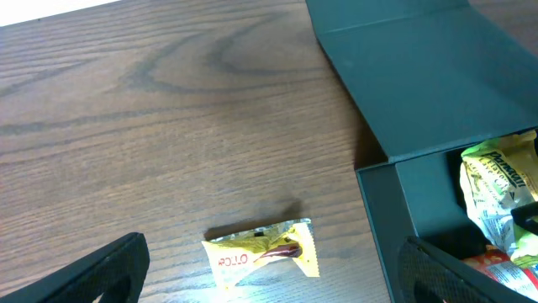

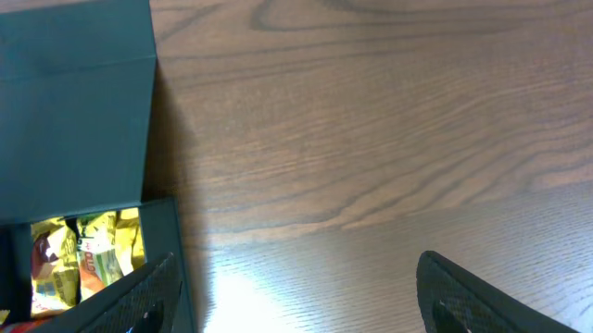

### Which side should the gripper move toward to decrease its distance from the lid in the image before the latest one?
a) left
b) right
b

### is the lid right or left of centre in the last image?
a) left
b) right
a

